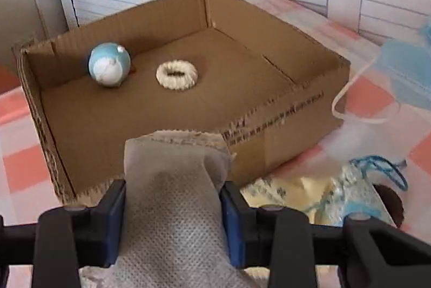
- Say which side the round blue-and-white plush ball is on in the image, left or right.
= left
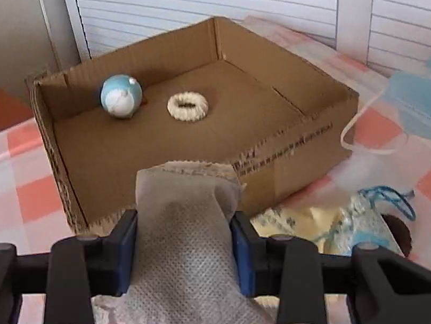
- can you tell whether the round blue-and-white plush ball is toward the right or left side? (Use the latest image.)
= left
